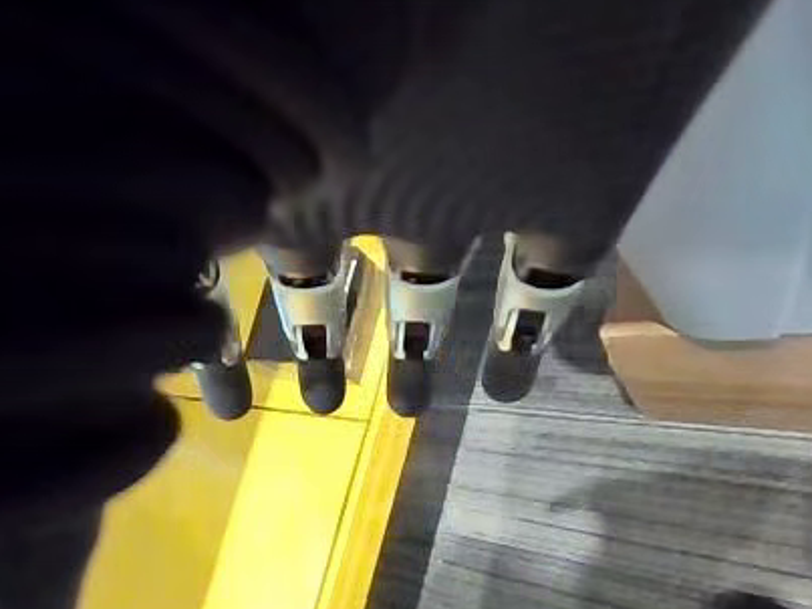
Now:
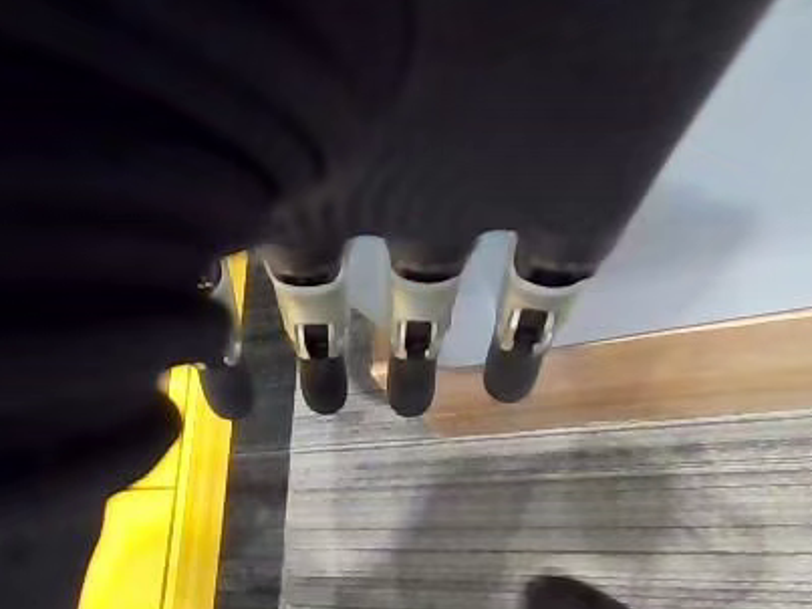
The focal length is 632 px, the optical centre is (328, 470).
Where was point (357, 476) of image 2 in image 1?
[538, 445]
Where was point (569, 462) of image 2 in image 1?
[798, 473]
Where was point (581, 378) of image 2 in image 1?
out of view
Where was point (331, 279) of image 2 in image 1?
on the gripper
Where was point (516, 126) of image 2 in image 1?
on the gripper
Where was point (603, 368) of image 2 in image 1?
out of view
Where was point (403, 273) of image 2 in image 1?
on the gripper
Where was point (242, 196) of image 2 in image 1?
on the gripper
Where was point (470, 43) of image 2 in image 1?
on the gripper
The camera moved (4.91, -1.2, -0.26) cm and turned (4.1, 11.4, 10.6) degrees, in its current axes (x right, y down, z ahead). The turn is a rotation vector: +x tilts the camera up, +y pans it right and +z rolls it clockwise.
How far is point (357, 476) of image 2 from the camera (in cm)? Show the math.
In image 1: (538, 445)
Lens distortion: small
Without the rotation = (538, 445) rotated by (-4.1, -11.4, -10.6) degrees = (402, 465)
Shift in x = 402 - 357 = 45 px
Pixels from centre = 402 - 328 = 74 px
Depth = (focal length * move right - pixels from centre * move ahead) / shift = (632 * 4.91 - 74 * (-0.26)) / 45 = (3103.12 - (-19.24)) / 45 = 3122.36 / 45 = 69.4 cm
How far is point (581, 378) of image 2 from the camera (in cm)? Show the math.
In image 1: out of view, so can't triangulate
Depth by eye ≈ 52.0 cm
